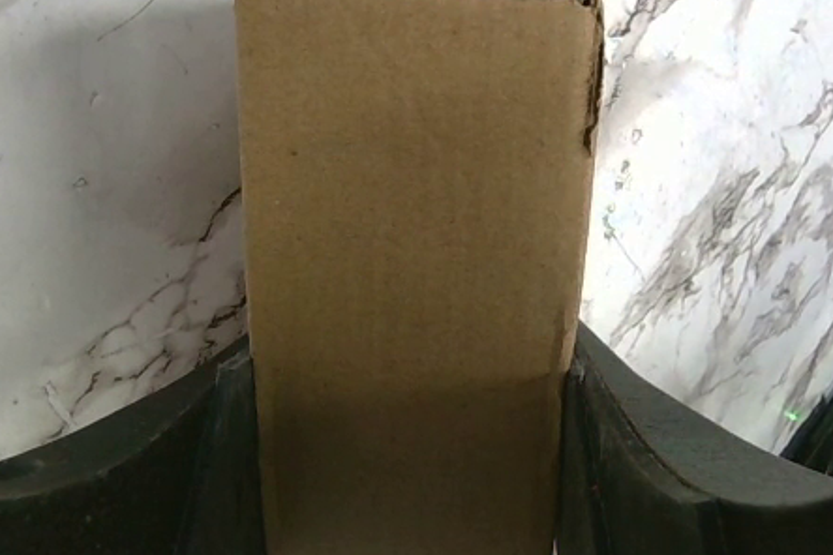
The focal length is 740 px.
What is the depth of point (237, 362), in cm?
11.4
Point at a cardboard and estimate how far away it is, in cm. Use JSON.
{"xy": [421, 104], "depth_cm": 10.0}
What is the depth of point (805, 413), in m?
0.463
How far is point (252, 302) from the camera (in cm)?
11.0
